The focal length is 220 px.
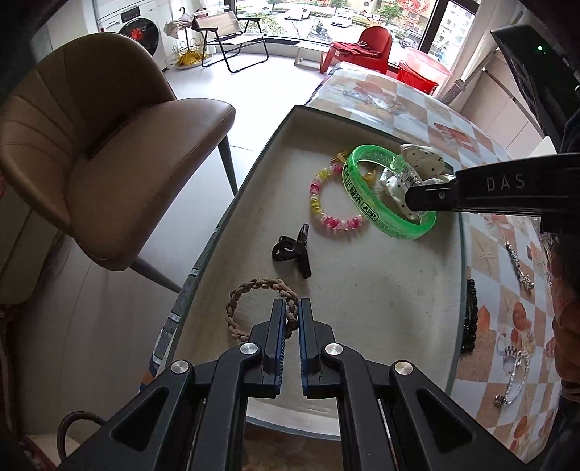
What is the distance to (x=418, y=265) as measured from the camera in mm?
194

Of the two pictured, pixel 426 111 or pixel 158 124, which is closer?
pixel 426 111

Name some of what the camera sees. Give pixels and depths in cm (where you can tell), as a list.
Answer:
- brown braided bracelet [246,293]
- green translucent bangle [366,206]
- brown chair [102,155]
- shallow beige box [362,304]: 17.5 cm

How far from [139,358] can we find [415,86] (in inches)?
86.59

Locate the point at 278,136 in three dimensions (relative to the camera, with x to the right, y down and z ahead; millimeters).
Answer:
(-14, -114, 208)

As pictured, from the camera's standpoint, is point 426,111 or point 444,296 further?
point 426,111

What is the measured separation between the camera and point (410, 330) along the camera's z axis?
16.9 centimetres

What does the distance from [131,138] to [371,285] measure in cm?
60.0

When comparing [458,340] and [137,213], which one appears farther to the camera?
[137,213]

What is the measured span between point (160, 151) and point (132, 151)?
0.086 m

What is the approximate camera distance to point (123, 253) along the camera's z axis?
0.319m

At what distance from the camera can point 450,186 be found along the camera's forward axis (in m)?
0.109

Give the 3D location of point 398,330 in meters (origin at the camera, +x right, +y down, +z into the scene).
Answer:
(0.091, 0.071, 0.169)

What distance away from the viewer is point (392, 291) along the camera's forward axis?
18.1 cm

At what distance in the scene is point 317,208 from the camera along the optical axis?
19.6cm

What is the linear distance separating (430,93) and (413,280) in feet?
5.956

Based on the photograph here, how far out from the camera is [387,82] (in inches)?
13.63

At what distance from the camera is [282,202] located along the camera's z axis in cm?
20.5
